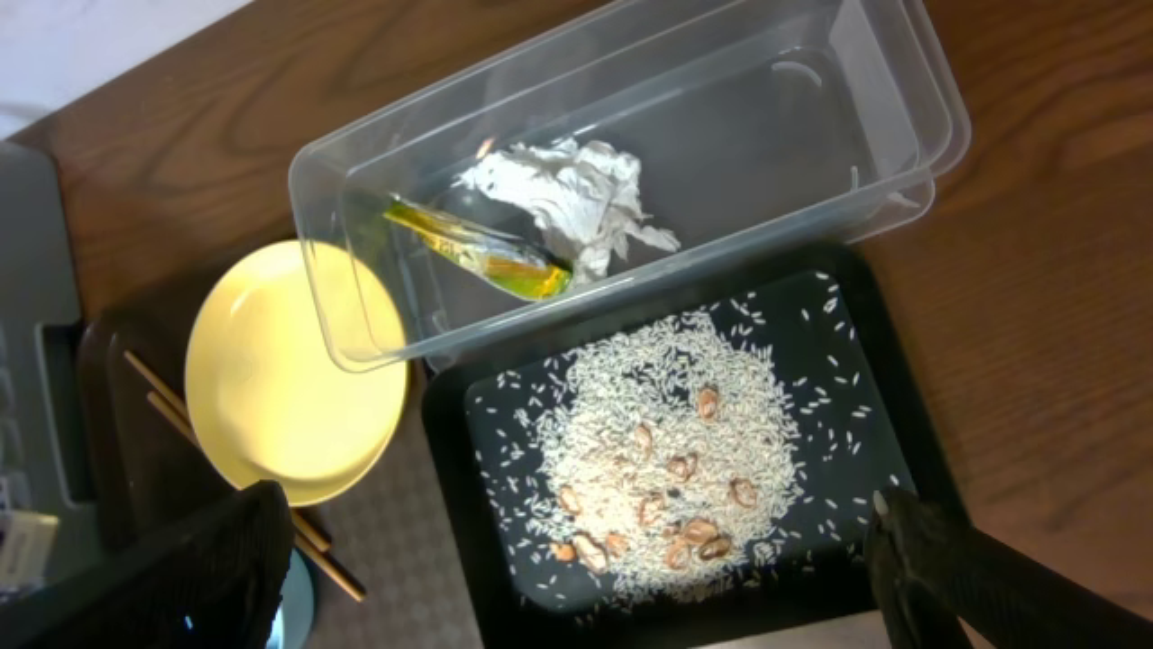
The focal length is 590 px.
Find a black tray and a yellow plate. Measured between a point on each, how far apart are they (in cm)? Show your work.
Black tray: pixel (782, 285), depth ≈ 34.8 cm
Yellow plate: pixel (294, 417), depth ≈ 42.7 cm
Offset across the image ≈ 34.1 cm
Depth offset = 42.7 - 34.8 = 7.9 cm
Total distance = √(offset across the image² + depth offset²) = √(34.1² + 7.9²) = 35.0 cm
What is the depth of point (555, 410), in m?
0.38
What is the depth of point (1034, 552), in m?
0.31
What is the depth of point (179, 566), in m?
0.07
